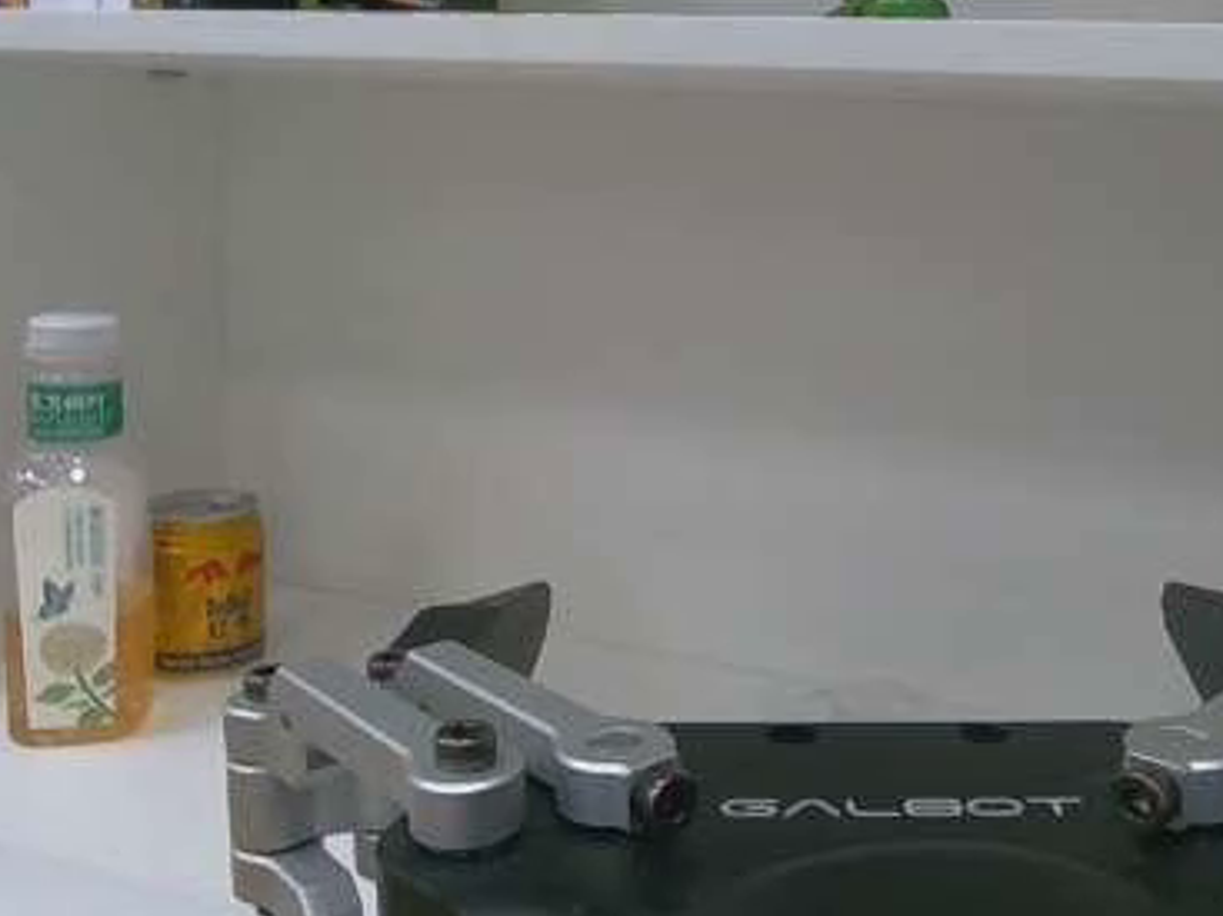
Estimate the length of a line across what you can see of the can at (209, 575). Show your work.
Actual size: about 9.4 cm
Endpoints: (206, 490), (214, 666)
Size in pixels = sqrt((214 - 206)^2 + (666 - 490)^2) = 176 px
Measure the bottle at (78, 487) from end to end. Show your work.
Actual size: about 20.3 cm
Endpoints: (78, 314), (78, 741)
Size in pixels = 741 - 314 = 427 px
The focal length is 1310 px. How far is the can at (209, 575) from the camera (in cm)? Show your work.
Depth = focal length * actual size / size in pixels = 1310 * 9.4 / 176 = 70.0 cm
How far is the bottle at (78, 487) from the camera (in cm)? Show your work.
Depth = focal length * actual size / size in pixels = 1310 * 20.3 / 427 = 62.3 cm
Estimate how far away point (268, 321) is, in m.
0.830
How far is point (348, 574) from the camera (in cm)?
82.9
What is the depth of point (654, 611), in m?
0.761
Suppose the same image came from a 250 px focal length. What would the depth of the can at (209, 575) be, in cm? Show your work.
Depth = focal length * actual size / size in pixels = 250 * 9.4 / 176 = 13.4 cm
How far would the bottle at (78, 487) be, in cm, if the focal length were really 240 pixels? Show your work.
Depth = focal length * actual size / size in pixels = 240 * 20.3 / 427 = 11.4 cm
